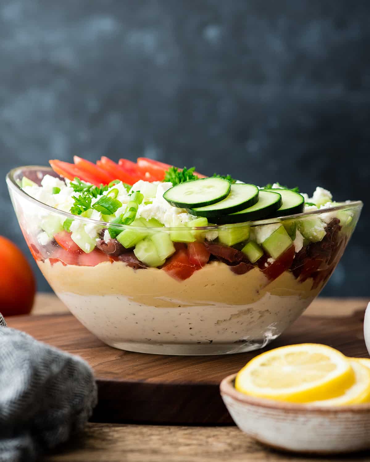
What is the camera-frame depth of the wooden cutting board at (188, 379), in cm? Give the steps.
Opposite edges: (9, 323), (363, 314)
True size across the view ≈ 21.6 cm
Size in the image = √((363 − 9)² + (323 − 314)²) = 354 px
Focal length ≈ 1500 px
Distance = focal length × true size / size in the image = 1500 × 21.6 / 354 = 91.5 cm
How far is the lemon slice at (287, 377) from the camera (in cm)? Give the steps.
Opposite edges: (235, 378), (355, 378)
True size across the view ≈ 6.8 cm
Size in the image = 355 − 235 = 120 px
Distance = focal length × true size / size in the image = 1500 × 6.8 / 120 = 85.0 cm
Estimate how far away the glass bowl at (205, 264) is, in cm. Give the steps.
Opposite edges: (6, 186), (356, 227)
True size across the view ≈ 22.2 cm
Size in the image = √((356 − 6)² + (227 − 186)²) = 352 px
Distance = focal length × true size / size in the image = 1500 × 22.2 / 352 = 94.6 cm
